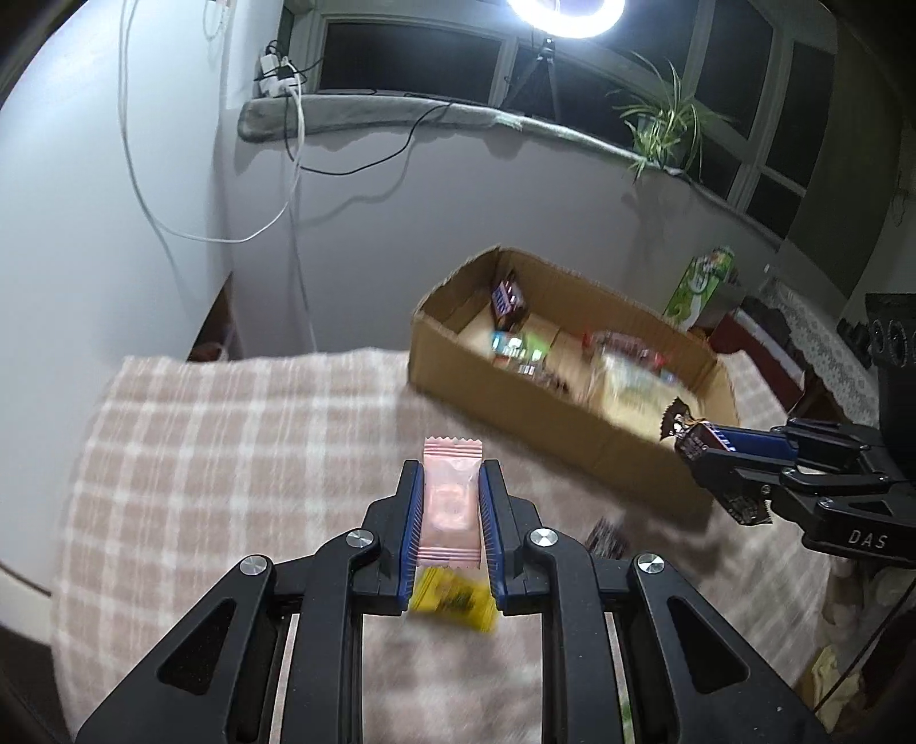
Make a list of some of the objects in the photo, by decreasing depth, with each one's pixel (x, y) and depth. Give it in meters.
green snack package: [703, 274], 0.746 m
green potted plant: [668, 133], 0.471 m
black candy packet: [509, 309], 0.302 m
red snack packet: [634, 348], 0.289 m
green snack package: [537, 349], 0.285 m
clear plastic food package: [632, 396], 0.244 m
cardboard box: [449, 362], 0.228 m
yellow candy packet: [443, 592], 0.161 m

